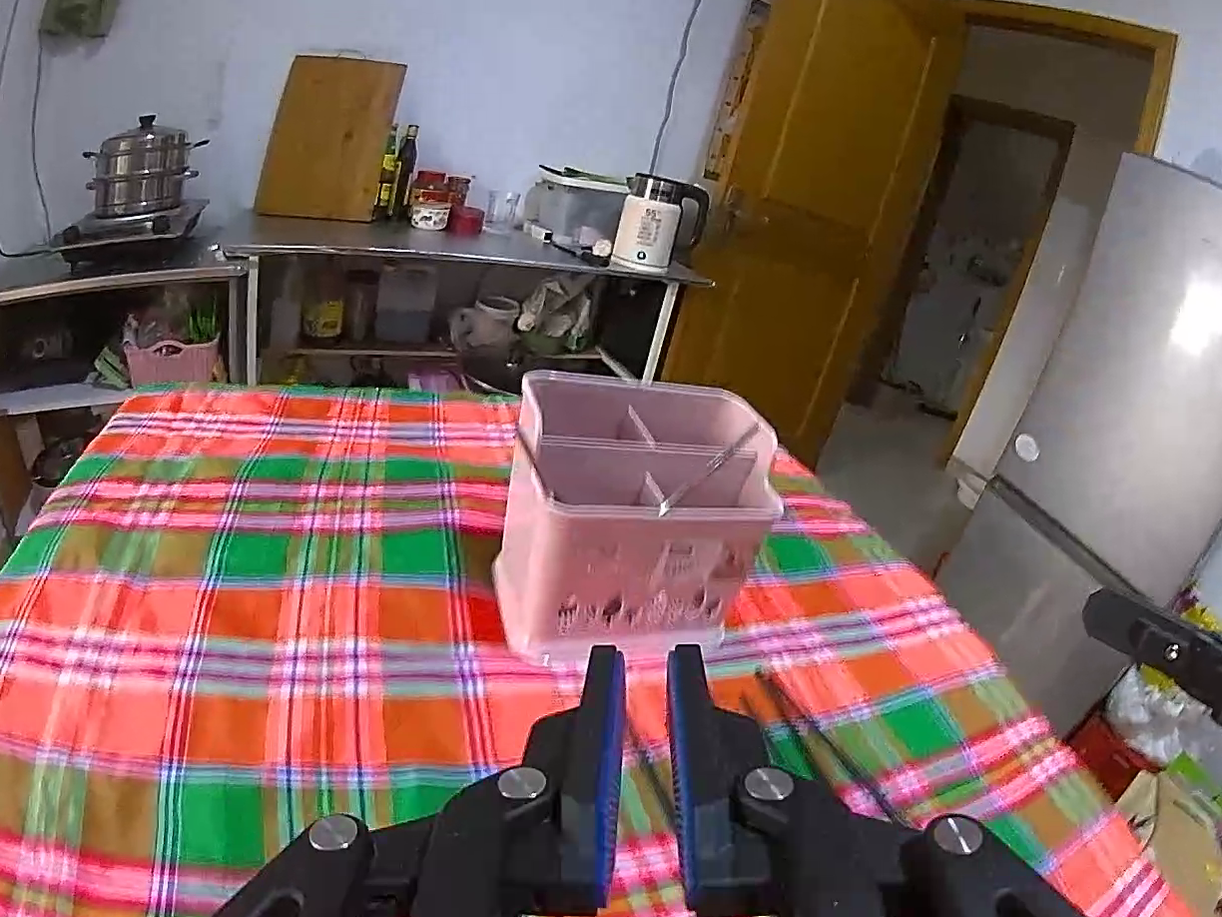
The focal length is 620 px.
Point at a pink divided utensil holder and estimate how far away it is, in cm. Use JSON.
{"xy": [640, 544], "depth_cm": 33.0}
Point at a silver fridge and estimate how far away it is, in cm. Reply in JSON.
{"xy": [1158, 426], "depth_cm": 82.7}
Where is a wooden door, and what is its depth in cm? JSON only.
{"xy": [818, 185], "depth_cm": 162.4}
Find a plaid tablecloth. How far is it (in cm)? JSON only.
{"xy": [259, 604], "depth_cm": 31.2}
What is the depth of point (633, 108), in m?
1.576
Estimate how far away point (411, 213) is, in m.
1.387
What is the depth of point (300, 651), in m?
0.298
